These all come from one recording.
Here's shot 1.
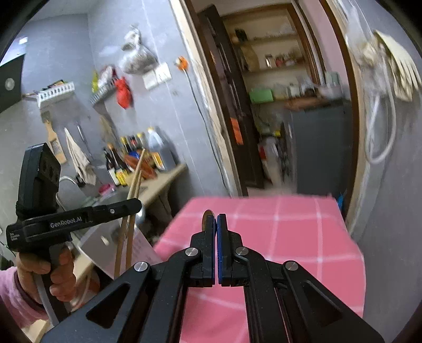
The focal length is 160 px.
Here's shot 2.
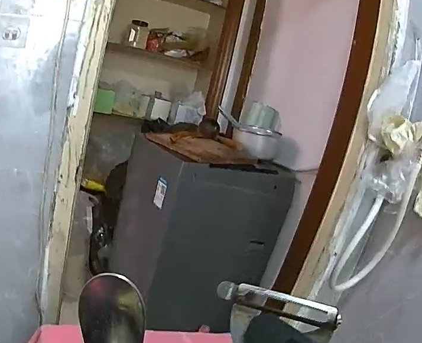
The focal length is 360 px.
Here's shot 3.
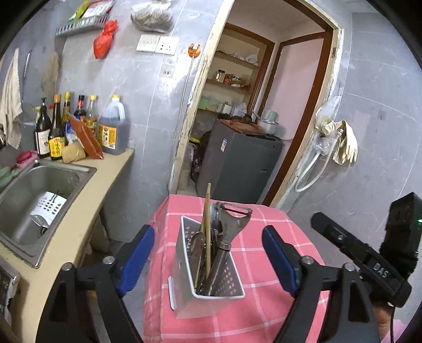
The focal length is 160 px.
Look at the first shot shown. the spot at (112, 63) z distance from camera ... 0.7 metres
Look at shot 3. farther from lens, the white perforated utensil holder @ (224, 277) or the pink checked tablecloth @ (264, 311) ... The pink checked tablecloth
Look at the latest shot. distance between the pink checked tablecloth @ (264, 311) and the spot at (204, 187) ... 1.4 metres
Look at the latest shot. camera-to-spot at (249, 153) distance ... 1.2 metres
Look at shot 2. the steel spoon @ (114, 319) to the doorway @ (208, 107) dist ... 2.0 metres
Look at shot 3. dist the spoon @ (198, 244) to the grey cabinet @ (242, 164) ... 1.1 metres
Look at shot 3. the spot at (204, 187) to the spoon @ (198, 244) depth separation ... 1.4 metres
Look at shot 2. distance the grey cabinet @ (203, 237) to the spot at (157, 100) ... 1.0 metres
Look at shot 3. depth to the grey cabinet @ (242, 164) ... 1.3 metres
